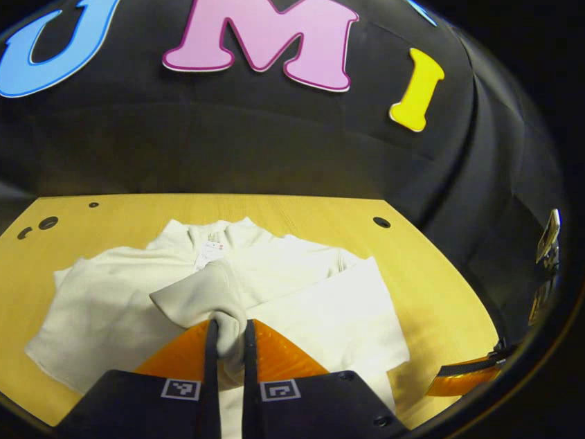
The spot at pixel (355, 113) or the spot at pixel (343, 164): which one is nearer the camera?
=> spot at pixel (355, 113)
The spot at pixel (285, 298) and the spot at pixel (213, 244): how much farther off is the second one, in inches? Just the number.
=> 2.3
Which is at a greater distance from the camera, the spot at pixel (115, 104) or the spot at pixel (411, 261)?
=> spot at pixel (411, 261)
